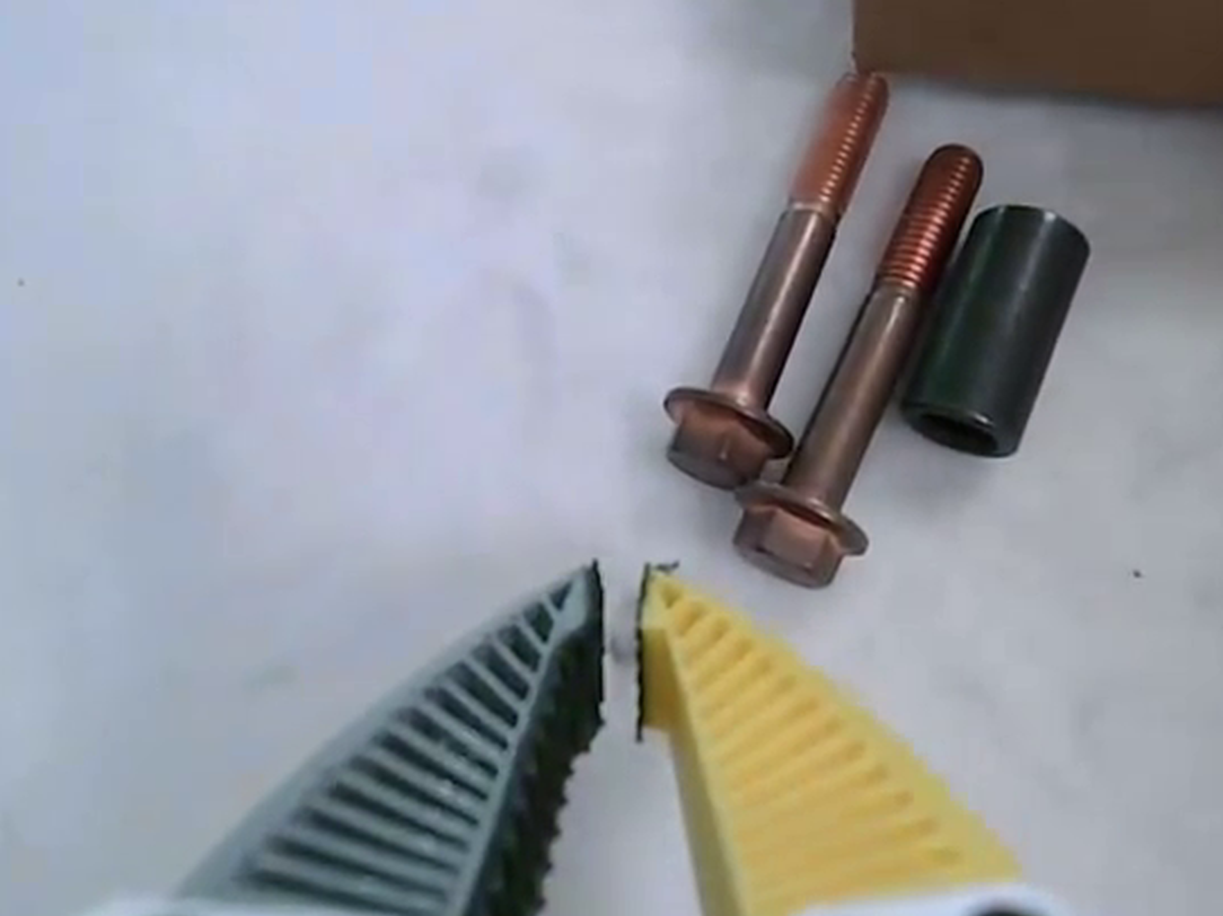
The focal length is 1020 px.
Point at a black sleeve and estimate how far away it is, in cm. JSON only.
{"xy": [996, 332], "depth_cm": 14.5}
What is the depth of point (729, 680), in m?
0.110
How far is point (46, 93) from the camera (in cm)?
21.1
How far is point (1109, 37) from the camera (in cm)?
15.7
